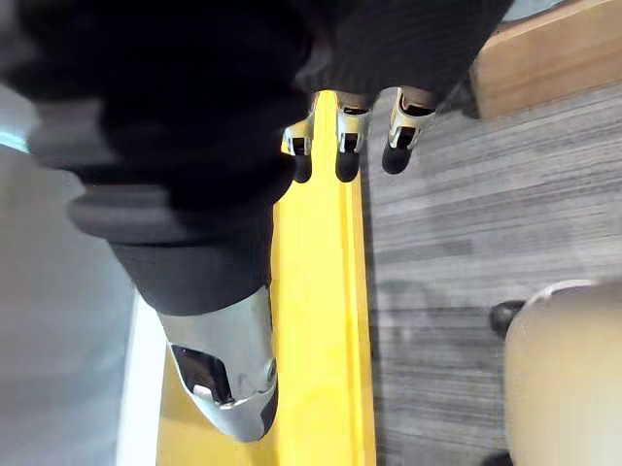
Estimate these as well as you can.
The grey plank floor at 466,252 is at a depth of 56.4 cm.
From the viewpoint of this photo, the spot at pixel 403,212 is 64.3 cm away.
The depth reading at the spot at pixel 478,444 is 49.7 cm.
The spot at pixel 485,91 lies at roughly 52.6 cm from the camera.
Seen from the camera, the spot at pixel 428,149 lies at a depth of 64.4 cm.
